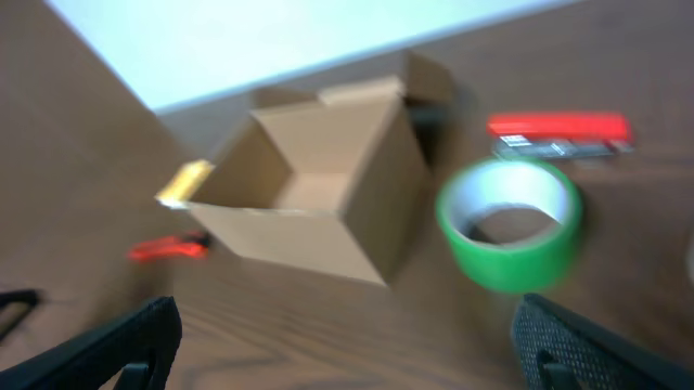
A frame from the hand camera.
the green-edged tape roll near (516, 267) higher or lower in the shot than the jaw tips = higher
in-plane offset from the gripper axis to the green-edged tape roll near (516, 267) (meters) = 0.11 to the right, 0.07 down
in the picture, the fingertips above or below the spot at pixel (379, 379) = above
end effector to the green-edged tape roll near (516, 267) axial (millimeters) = 114
